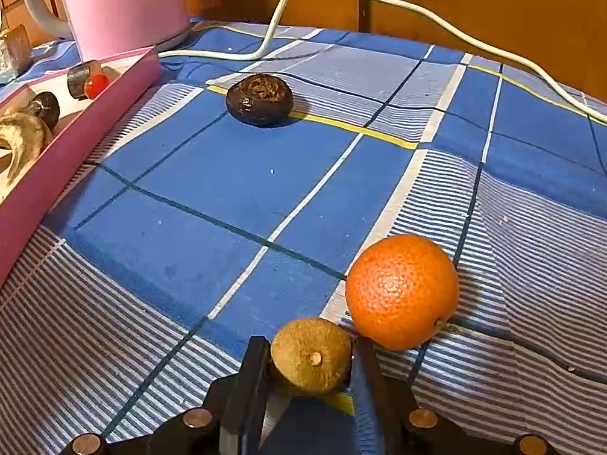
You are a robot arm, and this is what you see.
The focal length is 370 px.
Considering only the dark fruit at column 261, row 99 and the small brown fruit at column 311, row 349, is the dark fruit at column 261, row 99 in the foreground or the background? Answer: the background
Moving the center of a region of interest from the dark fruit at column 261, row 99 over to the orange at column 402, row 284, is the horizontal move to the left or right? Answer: right
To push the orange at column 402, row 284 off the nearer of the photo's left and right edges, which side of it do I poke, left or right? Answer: left
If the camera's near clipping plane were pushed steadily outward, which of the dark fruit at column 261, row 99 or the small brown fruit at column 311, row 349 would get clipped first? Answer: the small brown fruit
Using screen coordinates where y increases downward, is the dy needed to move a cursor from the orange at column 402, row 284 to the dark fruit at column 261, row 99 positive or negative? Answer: negative
